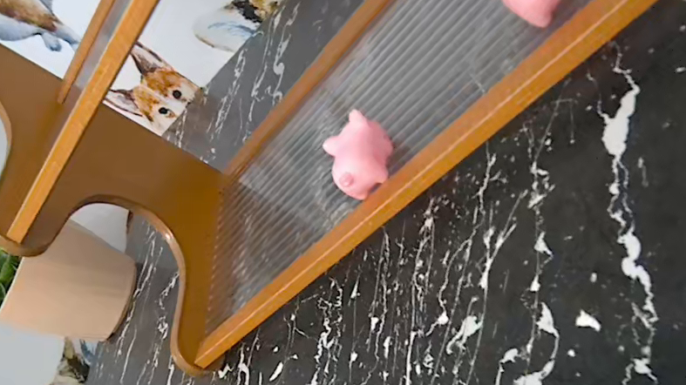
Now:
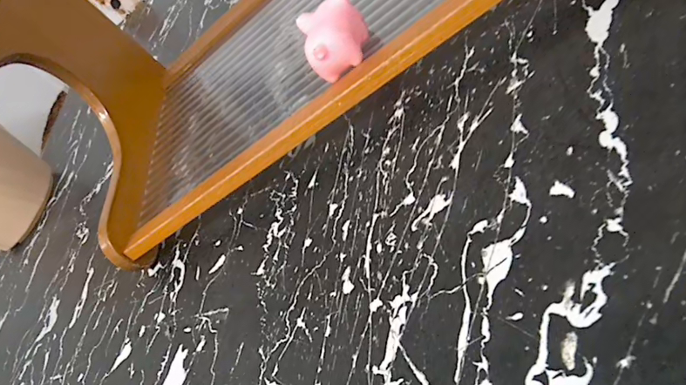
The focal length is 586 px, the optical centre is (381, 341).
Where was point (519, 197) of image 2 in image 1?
[546, 325]
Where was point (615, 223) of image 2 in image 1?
[643, 364]
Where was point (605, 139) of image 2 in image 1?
[628, 267]
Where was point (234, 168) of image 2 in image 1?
[282, 285]
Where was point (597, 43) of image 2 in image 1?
[615, 155]
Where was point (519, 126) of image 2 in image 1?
[542, 246]
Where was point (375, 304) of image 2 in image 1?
out of view
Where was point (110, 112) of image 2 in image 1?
[171, 229]
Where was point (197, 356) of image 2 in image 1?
out of view
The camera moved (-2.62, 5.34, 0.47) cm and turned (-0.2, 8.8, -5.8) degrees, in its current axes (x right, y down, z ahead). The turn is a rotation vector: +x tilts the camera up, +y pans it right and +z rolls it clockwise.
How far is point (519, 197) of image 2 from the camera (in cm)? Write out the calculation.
Same point in image 1: (546, 325)
Lens distortion: small, but non-square pixels can throw off triangulation
Depth ≈ 24.0 cm
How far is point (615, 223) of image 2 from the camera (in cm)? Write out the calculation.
Same point in image 1: (643, 364)
Lens distortion: small, but non-square pixels can throw off triangulation
Depth ≈ 20.8 cm
